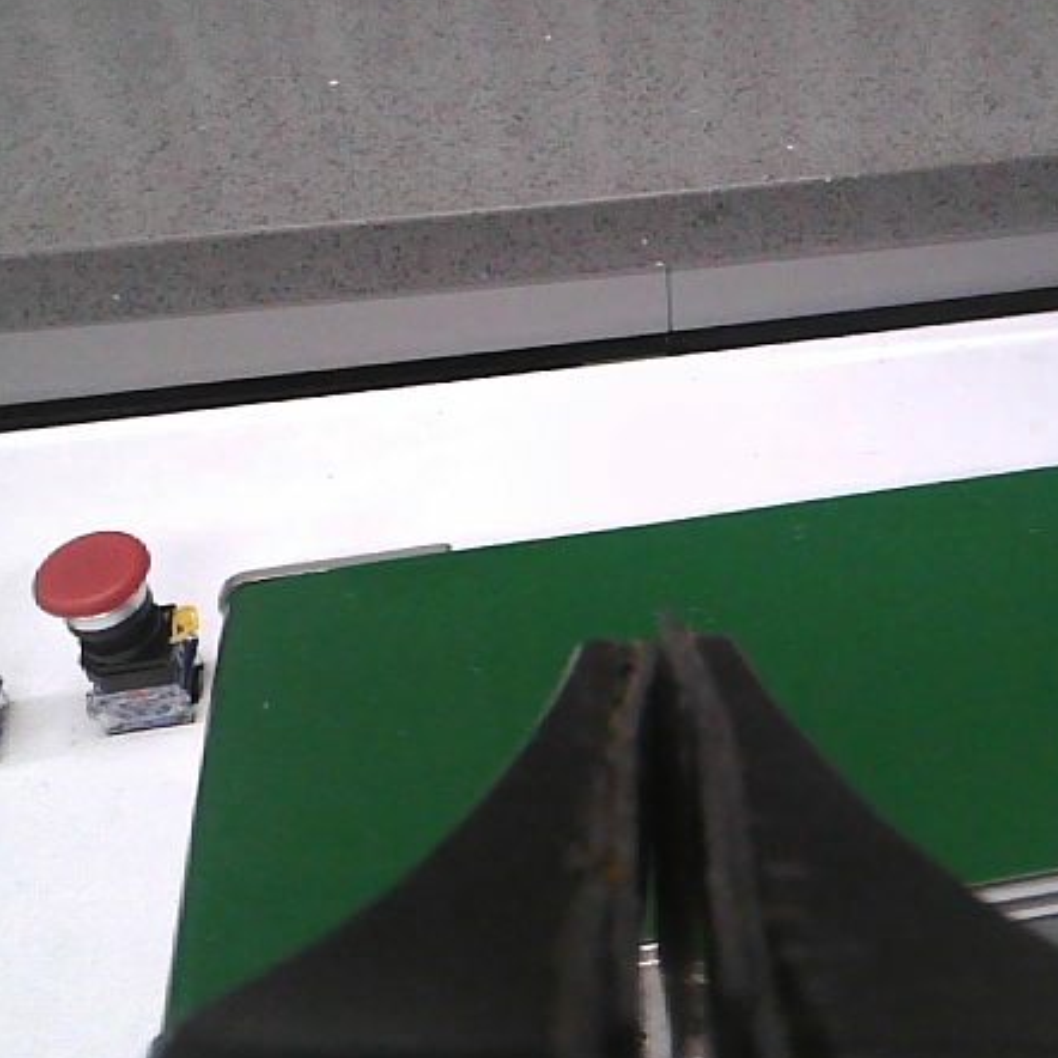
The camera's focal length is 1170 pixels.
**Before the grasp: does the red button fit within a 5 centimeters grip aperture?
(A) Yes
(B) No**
A

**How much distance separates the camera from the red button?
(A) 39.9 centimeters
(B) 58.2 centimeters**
A

